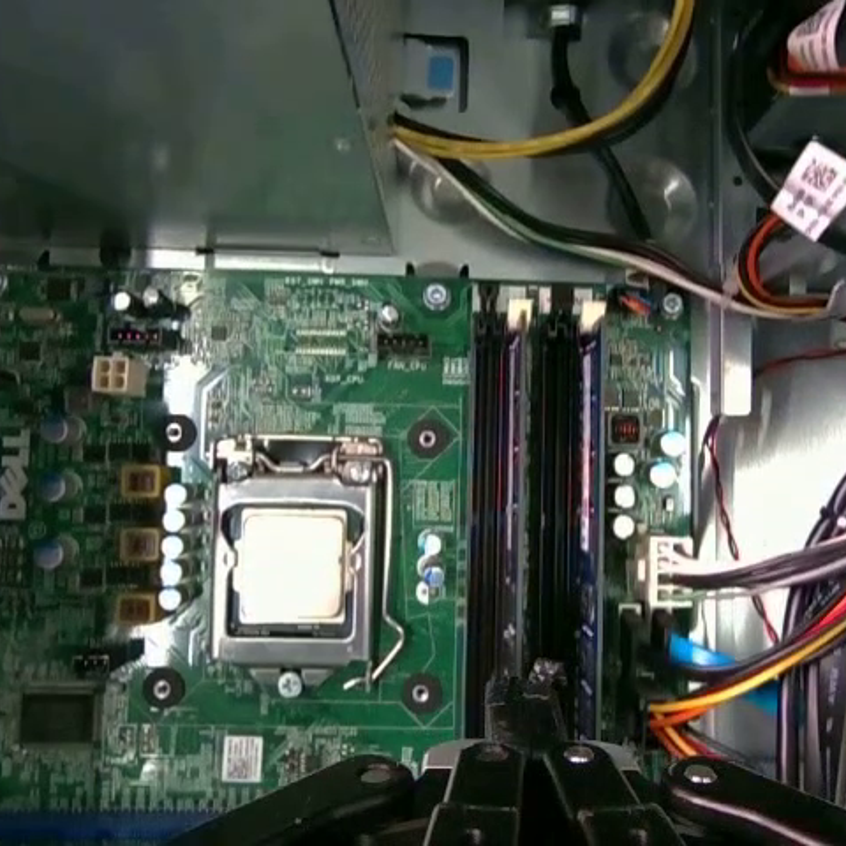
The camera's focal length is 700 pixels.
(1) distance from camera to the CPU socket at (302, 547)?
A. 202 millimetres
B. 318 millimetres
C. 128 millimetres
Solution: A.
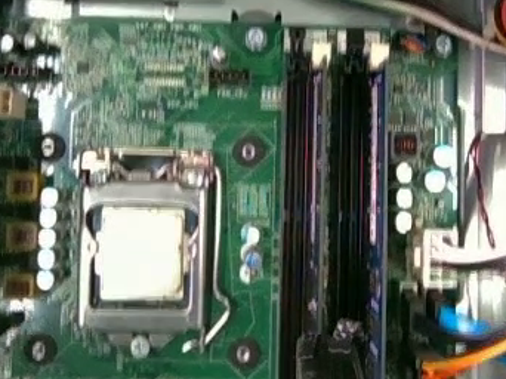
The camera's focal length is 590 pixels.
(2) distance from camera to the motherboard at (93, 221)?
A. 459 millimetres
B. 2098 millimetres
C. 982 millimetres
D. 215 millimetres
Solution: D.
